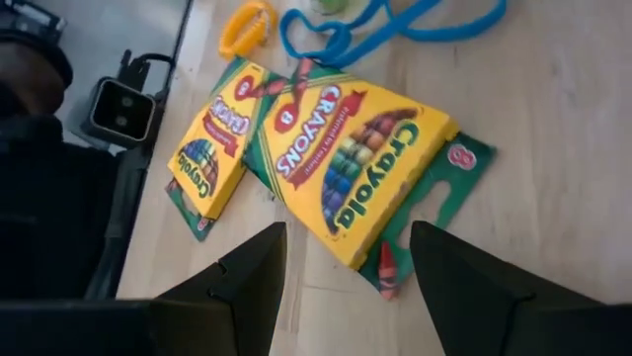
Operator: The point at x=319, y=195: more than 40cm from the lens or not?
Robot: No
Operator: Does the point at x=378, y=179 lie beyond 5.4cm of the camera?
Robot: Yes
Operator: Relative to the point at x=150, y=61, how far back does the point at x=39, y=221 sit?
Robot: 11.0cm
